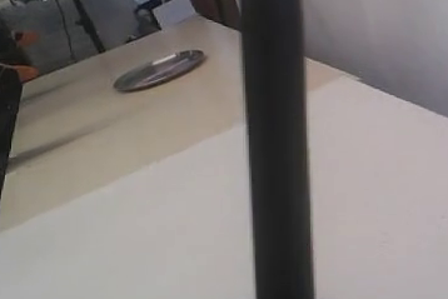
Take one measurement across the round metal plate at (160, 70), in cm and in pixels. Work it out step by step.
Real span ≈ 27.6 cm
Opposite edges: (114, 88), (204, 54)
Span in pixels = √((204 − 114)² + (88 − 54)²) = 96 px
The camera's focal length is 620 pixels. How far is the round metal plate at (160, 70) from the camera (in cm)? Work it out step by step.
Depth = focal length × real span ÷ span in pixels = 620 × 27.6 ÷ 96 = 178.2 cm
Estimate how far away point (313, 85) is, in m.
1.193
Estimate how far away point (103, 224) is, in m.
0.929
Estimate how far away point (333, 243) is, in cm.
67.6
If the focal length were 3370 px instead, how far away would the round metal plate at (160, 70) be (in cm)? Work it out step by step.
Depth = focal length × real span ÷ span in pixels = 3370 × 27.6 ÷ 96 = 968.9 cm
